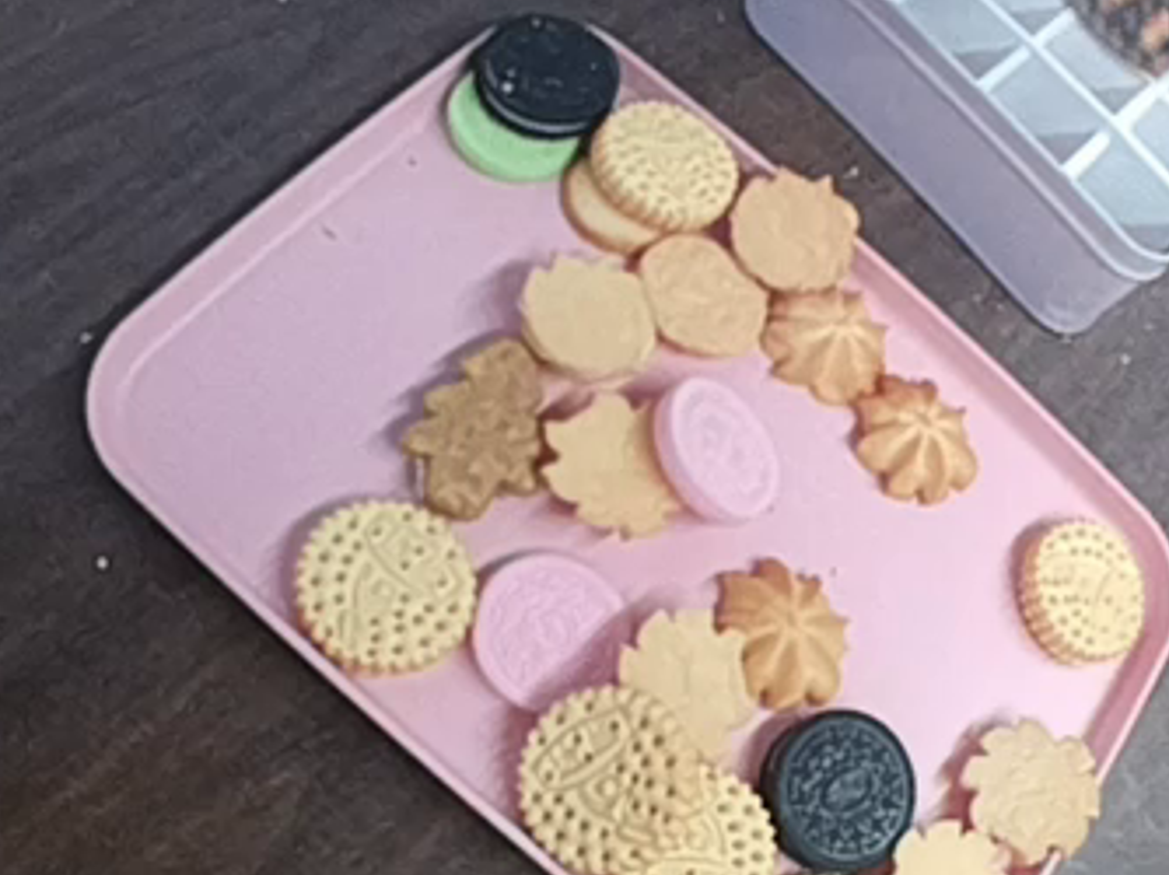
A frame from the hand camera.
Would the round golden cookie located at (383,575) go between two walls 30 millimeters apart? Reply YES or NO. NO.
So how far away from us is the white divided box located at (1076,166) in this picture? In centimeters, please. 37.2 centimeters.
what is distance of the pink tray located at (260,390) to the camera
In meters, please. 0.324 meters.
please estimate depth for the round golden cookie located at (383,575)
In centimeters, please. 30.6 centimeters.
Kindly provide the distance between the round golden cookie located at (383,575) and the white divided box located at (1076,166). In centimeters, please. 27.3 centimeters.
